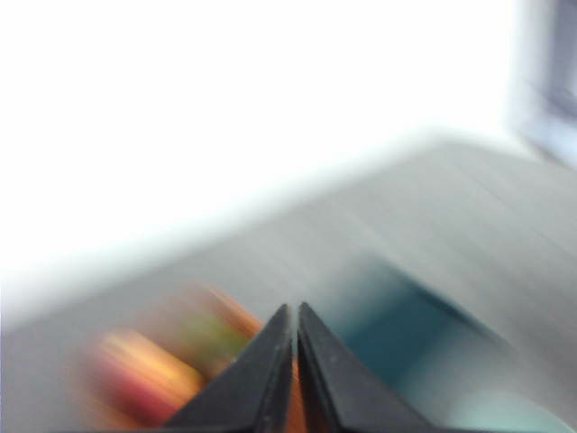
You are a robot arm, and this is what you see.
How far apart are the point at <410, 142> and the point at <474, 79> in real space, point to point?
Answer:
I get 20.6 centimeters.
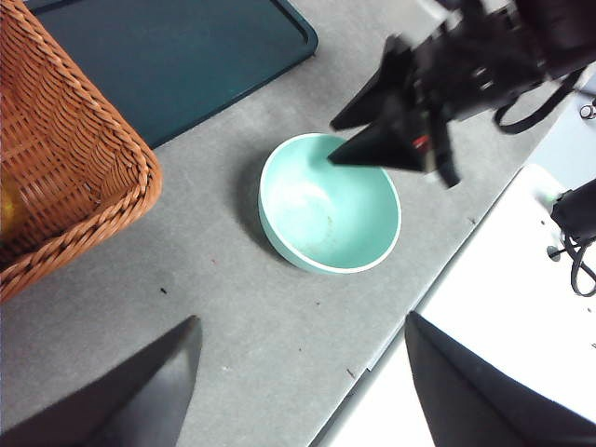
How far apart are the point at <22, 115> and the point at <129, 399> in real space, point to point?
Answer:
I get 30.9 centimeters.
